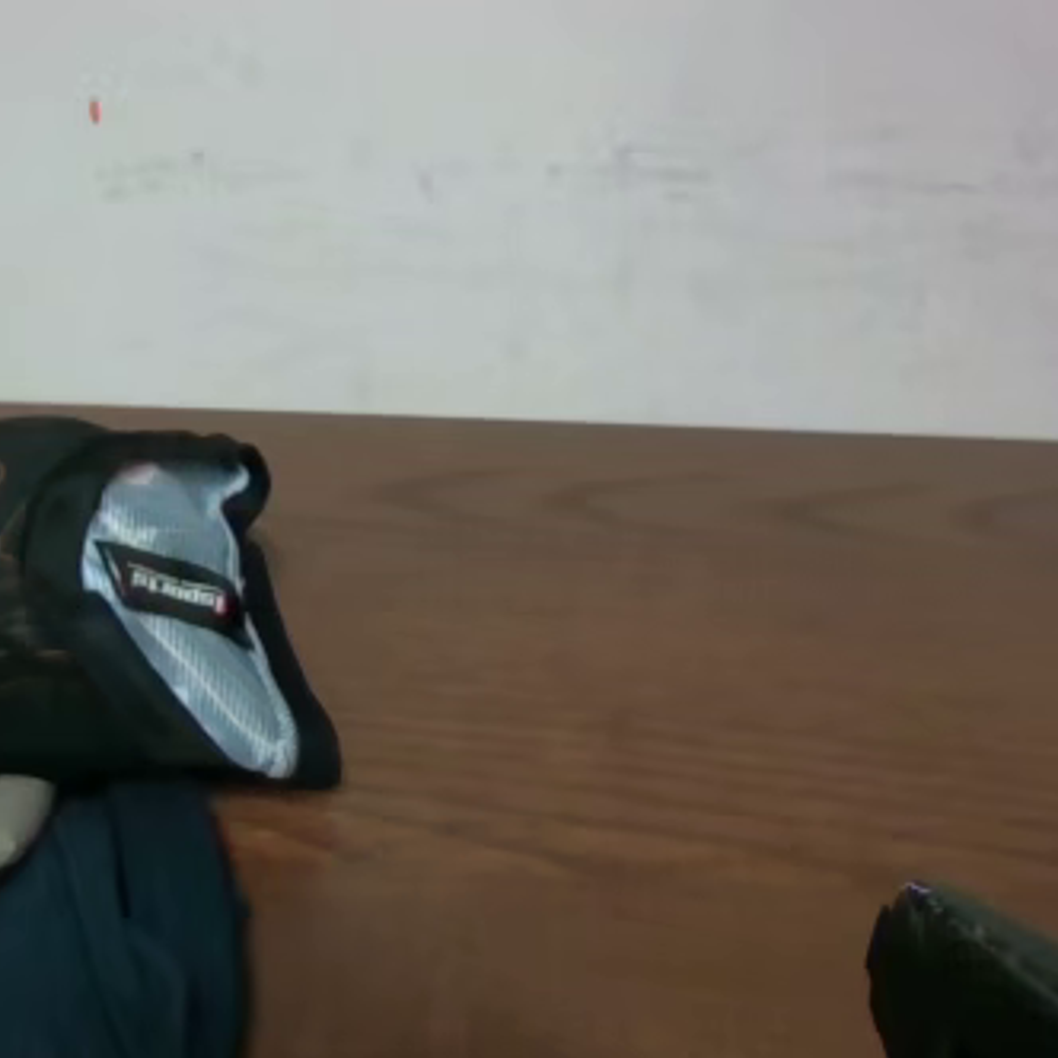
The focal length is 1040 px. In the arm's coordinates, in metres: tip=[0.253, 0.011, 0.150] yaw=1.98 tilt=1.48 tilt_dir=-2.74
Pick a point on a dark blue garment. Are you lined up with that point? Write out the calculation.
Dark blue garment: at (68, 1050)
Going straight down, the gripper lands: below the picture
Gap right in the picture: about -0.065 m
Gap up in the picture: about 0.075 m
Picture right, in the arm's axes = (cos(yaw), sin(yaw)) = (cos(1.98), sin(1.98)) = (-0.398, 0.917)
Picture up, in the arm's axes = (-sin(yaw), cos(yaw)) = (-0.917, -0.398)
Move = gap right * picture right + gap up * picture up = -0.065 * (-0.398, 0.917) + 0.075 * (-0.917, -0.398) = (-0.043, -0.089) m
Target = tip + move = (0.253, 0.011) + (-0.043, -0.089) = (0.210, -0.078) m
Length of the move = sqrt((-0.043)^2 + (-0.089)^2) = 0.099 m
Lined up (within 0.02 m)? 0.099 >= 0.02, so no
